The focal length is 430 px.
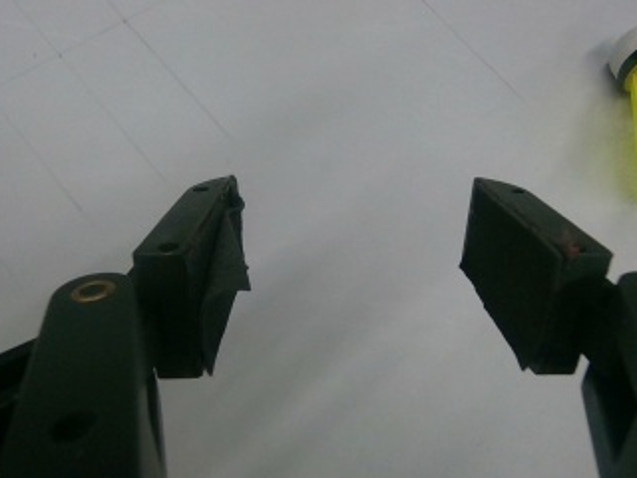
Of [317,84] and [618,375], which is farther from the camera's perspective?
[317,84]

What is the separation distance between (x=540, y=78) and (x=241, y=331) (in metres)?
0.182

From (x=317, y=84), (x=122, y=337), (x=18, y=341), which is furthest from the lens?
(x=317, y=84)

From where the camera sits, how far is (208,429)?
0.480 ft

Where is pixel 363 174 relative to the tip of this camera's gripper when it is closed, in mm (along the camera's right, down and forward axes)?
(10, -23, 73)

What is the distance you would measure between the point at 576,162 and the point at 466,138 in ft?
0.176

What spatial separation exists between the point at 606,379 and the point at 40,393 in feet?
0.276

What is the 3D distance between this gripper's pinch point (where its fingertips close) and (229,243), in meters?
0.030

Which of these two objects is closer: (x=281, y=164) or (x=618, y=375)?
(x=618, y=375)

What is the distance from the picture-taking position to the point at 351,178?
17.9 centimetres

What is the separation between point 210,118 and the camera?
7.05 inches

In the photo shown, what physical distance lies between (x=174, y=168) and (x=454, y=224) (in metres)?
0.116

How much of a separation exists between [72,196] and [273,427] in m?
0.112

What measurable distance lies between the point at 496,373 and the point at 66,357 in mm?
150

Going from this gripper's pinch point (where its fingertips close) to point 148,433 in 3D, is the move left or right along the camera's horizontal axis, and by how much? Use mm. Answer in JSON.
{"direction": "left", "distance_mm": 29}

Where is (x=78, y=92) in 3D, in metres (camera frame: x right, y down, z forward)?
(-0.096, -0.059, 0.175)

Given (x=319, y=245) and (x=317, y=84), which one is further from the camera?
(x=317, y=84)

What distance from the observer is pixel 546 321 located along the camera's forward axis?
79 mm

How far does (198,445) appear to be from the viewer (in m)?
0.145

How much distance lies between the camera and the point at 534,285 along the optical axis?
8.2 cm

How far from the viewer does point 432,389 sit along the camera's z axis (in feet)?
0.520

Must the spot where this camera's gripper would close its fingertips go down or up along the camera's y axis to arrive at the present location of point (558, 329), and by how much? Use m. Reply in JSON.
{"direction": "down", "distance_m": 0.022}

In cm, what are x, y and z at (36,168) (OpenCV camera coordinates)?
(-10.6, -2.7, 16.5)

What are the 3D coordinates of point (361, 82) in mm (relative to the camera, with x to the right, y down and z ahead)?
(19, -70, 193)

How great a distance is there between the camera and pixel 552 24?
21.6 centimetres

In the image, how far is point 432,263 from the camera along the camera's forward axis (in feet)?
0.566

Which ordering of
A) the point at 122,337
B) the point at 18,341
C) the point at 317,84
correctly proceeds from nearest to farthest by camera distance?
the point at 122,337 → the point at 18,341 → the point at 317,84
